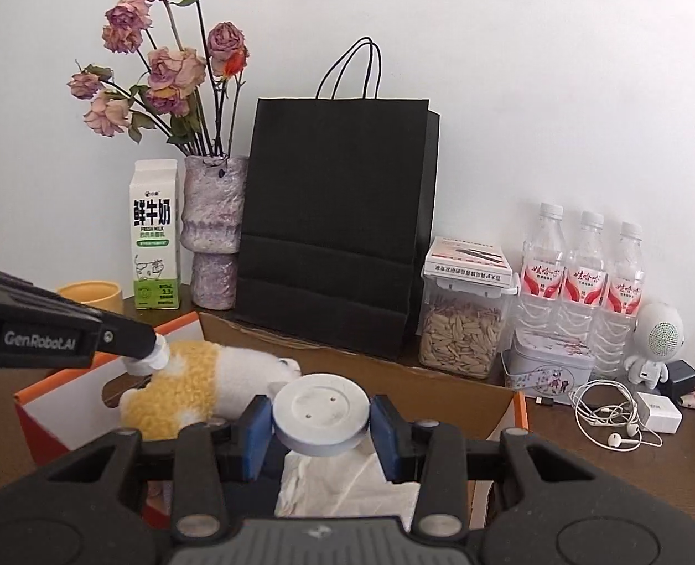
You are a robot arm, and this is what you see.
Which is the more faraway one, the soft plush toy near [204, 390] or the spot at [183, 463]? Tell me briefly.
the soft plush toy near [204, 390]
750 millimeters: is the spot at [571, 325] farther than that from the camera? (yes/no)
no
Which is nearer to the camera, would you say: the spot at [288, 106] or the spot at [24, 129]? Tell me briefly.
the spot at [288, 106]
If I'm looking through this camera, how far away is the spot at [304, 163]? Answer in a sentence.
Its depth is about 526 millimeters.
Which of the two, the spot at [182, 243] or the spot at [128, 487], is further from the camera? Tell me briefly.
Farther: the spot at [182, 243]
